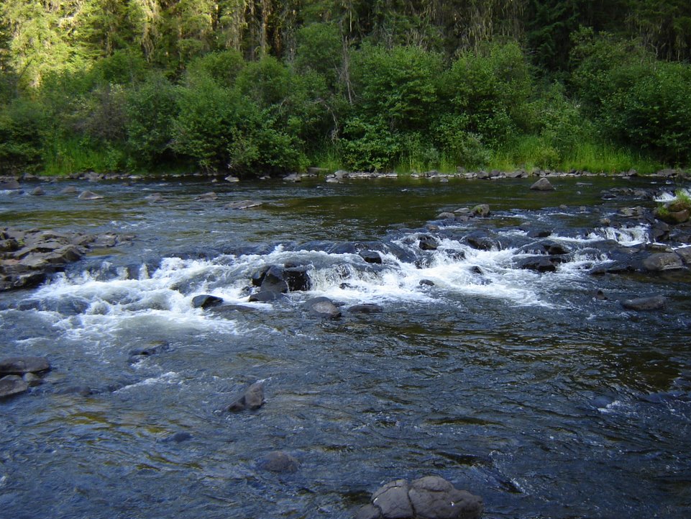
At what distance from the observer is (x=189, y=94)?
28823 millimetres

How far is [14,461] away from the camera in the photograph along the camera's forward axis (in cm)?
609

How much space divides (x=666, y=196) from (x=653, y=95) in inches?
310

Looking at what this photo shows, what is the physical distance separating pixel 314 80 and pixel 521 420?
2569cm

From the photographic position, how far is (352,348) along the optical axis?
8.89 meters

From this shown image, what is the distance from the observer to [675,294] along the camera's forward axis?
1093 cm

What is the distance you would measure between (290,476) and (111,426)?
232 centimetres

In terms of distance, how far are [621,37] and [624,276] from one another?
27.3 meters

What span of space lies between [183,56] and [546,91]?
80.1 feet

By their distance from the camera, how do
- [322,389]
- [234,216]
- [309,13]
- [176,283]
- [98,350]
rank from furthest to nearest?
[309,13] → [234,216] → [176,283] → [98,350] → [322,389]

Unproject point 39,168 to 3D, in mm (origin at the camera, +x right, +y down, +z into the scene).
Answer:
(-15664, -4668, 31417)

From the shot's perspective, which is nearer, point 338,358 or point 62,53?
point 338,358

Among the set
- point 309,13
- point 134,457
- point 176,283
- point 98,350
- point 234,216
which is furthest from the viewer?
point 309,13

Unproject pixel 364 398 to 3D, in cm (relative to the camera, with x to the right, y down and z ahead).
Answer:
(23, 165, 725)

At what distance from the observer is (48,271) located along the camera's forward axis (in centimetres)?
1269

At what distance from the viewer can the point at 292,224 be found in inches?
674

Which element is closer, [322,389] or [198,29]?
[322,389]

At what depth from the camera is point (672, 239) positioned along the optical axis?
15.0 m

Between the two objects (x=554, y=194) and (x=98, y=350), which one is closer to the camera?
(x=98, y=350)

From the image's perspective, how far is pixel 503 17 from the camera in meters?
37.7

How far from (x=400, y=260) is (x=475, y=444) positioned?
24.7ft

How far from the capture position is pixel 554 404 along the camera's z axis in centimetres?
696

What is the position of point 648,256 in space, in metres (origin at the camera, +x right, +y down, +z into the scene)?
(6.59, -0.06, 13.23)
